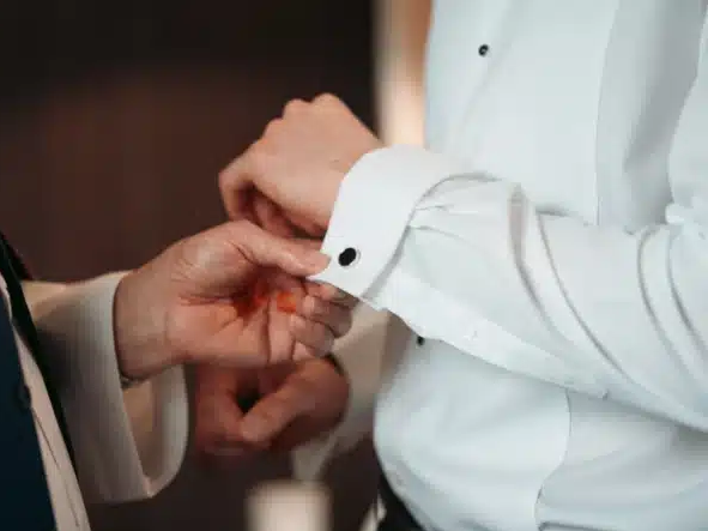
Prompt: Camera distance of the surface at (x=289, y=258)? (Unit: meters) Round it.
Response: Approx. 0.95 meters

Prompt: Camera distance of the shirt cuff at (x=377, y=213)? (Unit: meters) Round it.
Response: Approx. 0.91 meters

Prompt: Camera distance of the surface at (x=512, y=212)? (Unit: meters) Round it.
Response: Approx. 0.89 meters

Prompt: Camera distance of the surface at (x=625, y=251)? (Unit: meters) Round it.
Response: Approx. 0.87 meters

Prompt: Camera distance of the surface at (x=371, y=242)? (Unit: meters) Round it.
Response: Approx. 0.92 meters

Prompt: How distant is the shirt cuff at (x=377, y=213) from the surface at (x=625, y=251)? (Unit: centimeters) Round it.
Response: Approx. 15 centimeters

